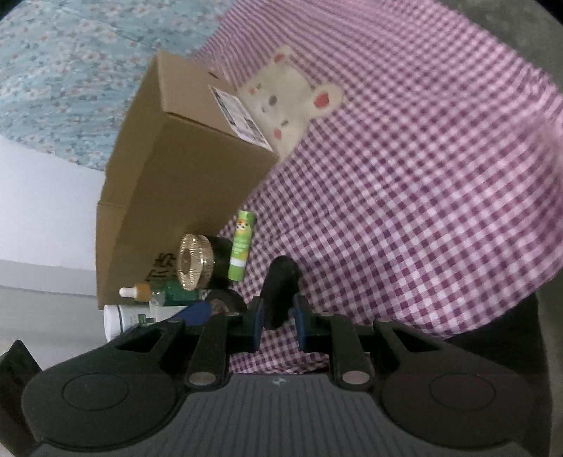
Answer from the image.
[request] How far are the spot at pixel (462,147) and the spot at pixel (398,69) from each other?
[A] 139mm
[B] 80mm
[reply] B
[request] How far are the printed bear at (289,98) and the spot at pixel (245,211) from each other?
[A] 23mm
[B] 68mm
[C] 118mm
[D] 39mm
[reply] C
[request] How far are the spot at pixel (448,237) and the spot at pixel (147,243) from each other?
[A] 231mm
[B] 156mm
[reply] A
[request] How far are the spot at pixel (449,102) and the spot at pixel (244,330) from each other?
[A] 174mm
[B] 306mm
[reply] A
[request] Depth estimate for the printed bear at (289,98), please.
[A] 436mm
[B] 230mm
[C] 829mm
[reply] B
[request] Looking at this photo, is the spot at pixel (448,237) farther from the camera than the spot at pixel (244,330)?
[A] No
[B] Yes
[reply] B
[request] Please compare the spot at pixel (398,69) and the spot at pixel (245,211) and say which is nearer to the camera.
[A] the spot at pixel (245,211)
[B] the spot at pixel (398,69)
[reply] B
